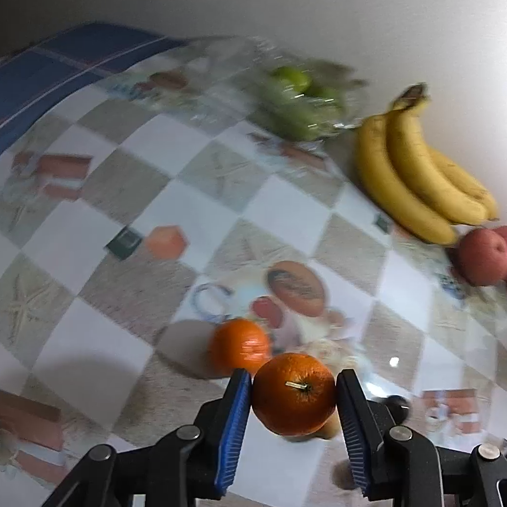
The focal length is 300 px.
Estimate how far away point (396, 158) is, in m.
0.28
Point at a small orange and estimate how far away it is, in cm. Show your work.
Location: (240, 342)
Endpoints: (208, 348), (270, 345)
Size in the image = √((270 − 208)² + (348 − 345)²) = 62 px
Actual size ≈ 3.7 cm
Distance from the camera = focal length × actual size / size in the image = 300 × 3.7 / 62 = 17.9 cm
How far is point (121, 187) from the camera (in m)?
0.20
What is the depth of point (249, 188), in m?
0.25
